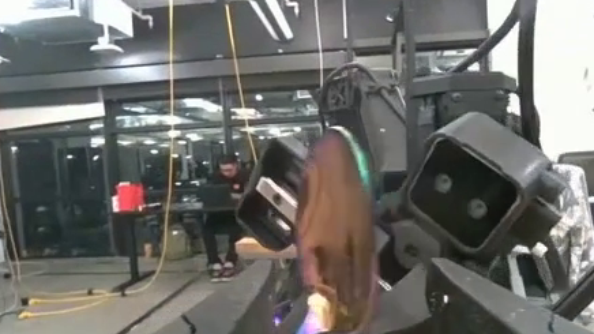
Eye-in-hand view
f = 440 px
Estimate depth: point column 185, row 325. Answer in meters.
0.07 m

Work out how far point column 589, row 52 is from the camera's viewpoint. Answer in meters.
3.68 m

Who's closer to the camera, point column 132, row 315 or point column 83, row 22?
point column 132, row 315

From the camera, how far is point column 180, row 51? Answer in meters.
4.74 m

